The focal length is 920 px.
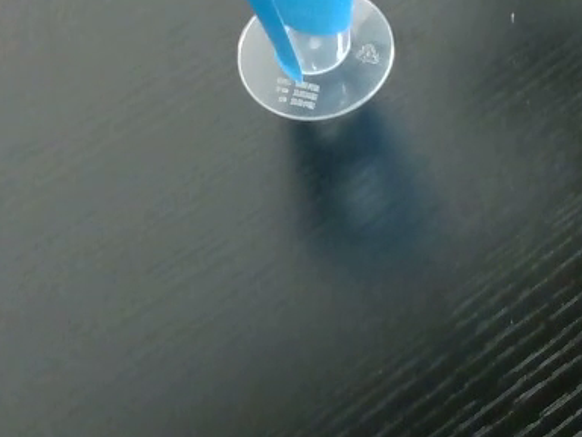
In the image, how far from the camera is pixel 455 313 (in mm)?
272

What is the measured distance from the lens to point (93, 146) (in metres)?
0.32

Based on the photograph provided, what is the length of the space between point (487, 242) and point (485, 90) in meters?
0.06

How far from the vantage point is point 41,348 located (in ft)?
0.95

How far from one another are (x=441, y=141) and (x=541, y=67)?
0.04 m

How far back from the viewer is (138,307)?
0.953 ft

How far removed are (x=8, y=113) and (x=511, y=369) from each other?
0.636ft

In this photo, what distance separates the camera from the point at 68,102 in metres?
0.33

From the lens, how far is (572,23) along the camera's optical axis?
0.31 meters

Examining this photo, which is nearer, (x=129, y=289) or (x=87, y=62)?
(x=129, y=289)

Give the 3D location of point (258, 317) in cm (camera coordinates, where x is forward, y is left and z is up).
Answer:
(28.2, 1.0, -3.0)

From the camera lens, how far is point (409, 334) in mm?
271

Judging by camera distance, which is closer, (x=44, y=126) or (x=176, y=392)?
(x=176, y=392)

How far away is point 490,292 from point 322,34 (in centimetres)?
9.6

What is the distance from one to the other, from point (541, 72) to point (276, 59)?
90 millimetres

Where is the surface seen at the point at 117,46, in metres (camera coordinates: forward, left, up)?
(0.339, 0.062, 0.062)

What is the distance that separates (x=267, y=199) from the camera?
301 millimetres

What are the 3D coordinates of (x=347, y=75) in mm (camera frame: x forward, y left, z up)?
(316, -19, 49)

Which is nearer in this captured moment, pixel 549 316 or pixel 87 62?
pixel 549 316

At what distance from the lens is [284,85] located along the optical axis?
1.043ft

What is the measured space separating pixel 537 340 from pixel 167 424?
0.11m
